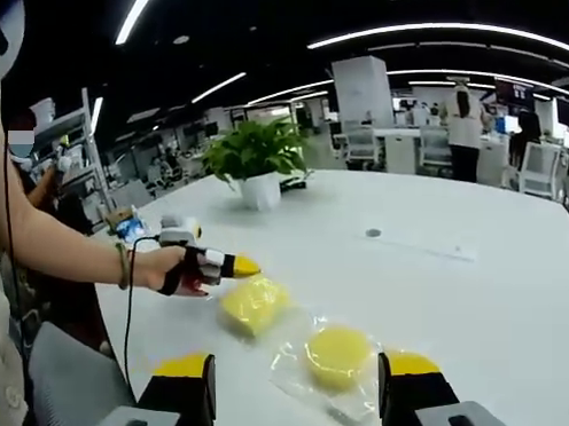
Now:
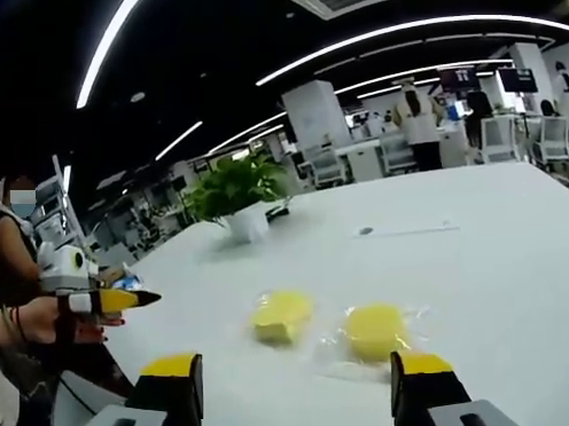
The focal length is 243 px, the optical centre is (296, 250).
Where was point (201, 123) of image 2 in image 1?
[244, 74]
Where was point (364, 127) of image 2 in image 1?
[409, 114]
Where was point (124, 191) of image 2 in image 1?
[155, 127]
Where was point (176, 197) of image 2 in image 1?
[205, 141]
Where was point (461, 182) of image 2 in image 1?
[489, 205]
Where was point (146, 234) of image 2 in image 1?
[168, 172]
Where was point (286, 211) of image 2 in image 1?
[303, 185]
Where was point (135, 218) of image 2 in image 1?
[162, 154]
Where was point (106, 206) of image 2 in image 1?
[134, 139]
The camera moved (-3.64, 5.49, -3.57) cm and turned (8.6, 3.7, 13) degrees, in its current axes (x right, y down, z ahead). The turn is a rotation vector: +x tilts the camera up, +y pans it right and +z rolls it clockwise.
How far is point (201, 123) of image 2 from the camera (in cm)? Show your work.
Same point in image 1: (244, 74)
Lens distortion: too large to triangulate
Estimated depth ~ 472.9 cm
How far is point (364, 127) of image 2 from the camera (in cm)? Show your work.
Same point in image 1: (409, 114)
Lens distortion: too large to triangulate
Estimated depth ~ 518.6 cm
